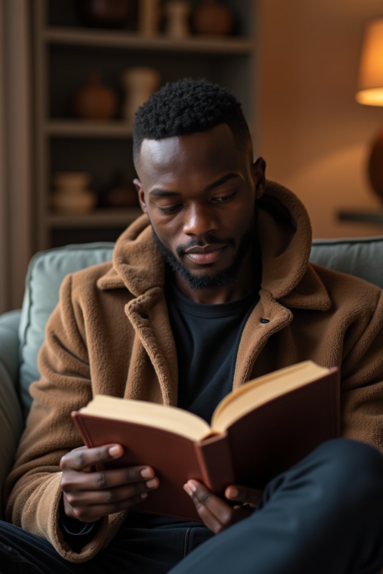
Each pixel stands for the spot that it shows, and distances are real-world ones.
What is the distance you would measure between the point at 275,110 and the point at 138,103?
0.75 metres

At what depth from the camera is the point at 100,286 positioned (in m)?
1.31

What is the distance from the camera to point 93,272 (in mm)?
1358

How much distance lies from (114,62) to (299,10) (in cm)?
91

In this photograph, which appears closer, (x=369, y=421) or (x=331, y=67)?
(x=369, y=421)

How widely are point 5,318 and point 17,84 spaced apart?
4.13 ft

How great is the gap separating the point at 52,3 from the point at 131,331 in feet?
7.02

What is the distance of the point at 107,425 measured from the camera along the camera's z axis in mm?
874

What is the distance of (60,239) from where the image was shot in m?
3.11

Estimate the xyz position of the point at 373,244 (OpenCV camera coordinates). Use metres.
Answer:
(0.39, -0.09, 1.51)

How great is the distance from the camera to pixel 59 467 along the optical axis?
4.03ft

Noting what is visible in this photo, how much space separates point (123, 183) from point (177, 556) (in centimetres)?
210

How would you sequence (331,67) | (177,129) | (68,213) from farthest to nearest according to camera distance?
(331,67) → (68,213) → (177,129)

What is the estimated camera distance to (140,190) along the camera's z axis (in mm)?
1311

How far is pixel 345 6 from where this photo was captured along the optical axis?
329 centimetres

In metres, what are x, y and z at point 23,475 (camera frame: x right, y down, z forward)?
(-0.30, 0.34, 1.24)

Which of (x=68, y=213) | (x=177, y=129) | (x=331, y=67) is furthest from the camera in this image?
(x=331, y=67)

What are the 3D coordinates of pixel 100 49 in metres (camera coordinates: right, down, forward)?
(-0.38, -0.99, 2.91)

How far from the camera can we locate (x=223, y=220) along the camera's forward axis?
3.84 ft

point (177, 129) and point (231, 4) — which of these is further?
point (231, 4)

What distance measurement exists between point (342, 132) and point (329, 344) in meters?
2.44

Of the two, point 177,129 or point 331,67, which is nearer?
point 177,129

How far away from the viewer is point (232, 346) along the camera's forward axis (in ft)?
4.10
